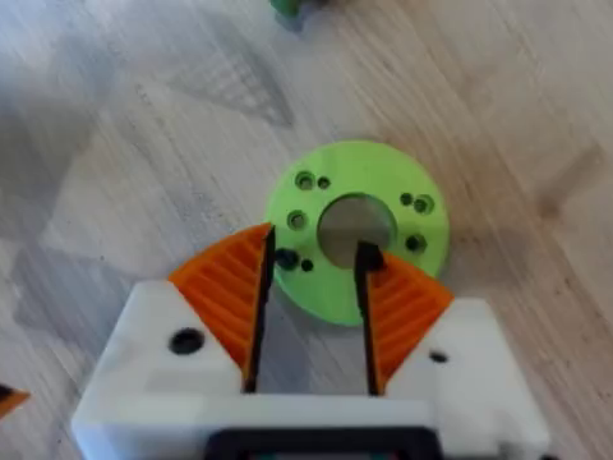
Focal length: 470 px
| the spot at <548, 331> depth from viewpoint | 238 millimetres. |
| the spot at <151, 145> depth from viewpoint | 239 millimetres. |
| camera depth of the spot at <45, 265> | 238 millimetres. |
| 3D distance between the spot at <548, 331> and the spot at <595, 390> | 38 millimetres. |
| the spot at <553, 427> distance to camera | 238 millimetres. |
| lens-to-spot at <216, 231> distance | 238 millimetres. |
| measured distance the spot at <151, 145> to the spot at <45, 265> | 81 millimetres. |
